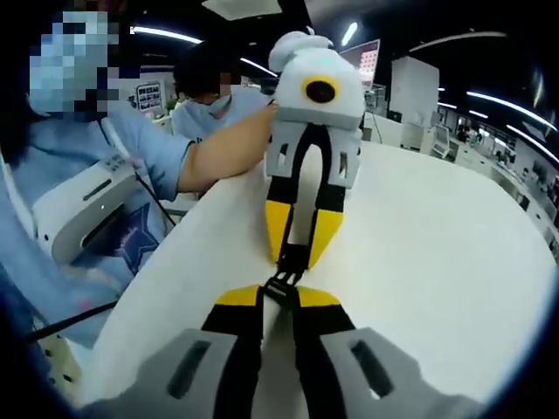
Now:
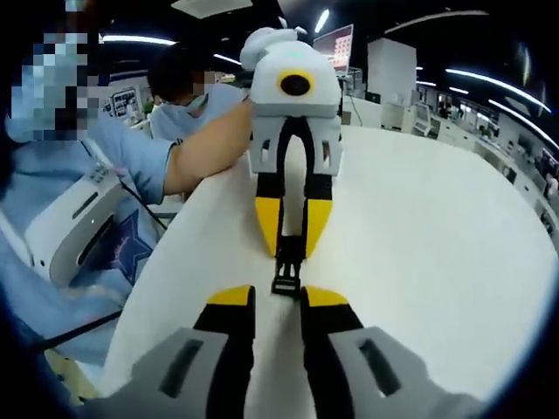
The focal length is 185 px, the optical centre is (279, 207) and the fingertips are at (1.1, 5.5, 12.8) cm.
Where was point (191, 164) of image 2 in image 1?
[208, 164]
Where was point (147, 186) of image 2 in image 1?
[161, 180]
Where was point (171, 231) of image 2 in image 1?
[180, 228]
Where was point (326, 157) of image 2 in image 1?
[342, 169]
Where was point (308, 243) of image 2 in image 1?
[313, 253]
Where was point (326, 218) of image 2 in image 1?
[334, 230]
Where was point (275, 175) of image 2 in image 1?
[289, 181]
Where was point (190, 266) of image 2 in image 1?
[192, 264]
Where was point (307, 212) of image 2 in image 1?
[315, 222]
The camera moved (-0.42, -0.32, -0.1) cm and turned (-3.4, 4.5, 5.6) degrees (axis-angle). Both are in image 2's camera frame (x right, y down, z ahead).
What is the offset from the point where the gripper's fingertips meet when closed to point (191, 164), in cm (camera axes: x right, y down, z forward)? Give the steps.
In image 1: (208, 164)
Lens distortion: small
Without the rotation = (208, 164) rotated by (3.4, -4.5, -5.6) degrees = (185, 159)
Shift in x = 185 − 191 = -6 px, too small to triangulate
Estimated depth ≈ 25.7 cm
Right of the camera ≈ -13.4 cm
Down from the camera ≈ -6.7 cm
From the fingertips = (right, down, depth) − fingertips = (-13.4, -6.7, 25.7) − (1.1, 5.5, 12.8) = (-14.5, -12.2, 12.9) cm
Between the fingers? no
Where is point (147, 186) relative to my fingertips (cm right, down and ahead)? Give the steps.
In image 1: (161, 180)
Lens distortion: too large to triangulate
Estimated depth ≈ 24.0 cm
Right of the camera ≈ -21.1 cm
Down from the camera ≈ -3.5 cm
From the fingertips = (right, down, depth) − fingertips = (-21.1, -3.5, 24.0) − (1.1, 5.5, 12.8) = (-22.2, -9.0, 11.2) cm
Between the fingers? no
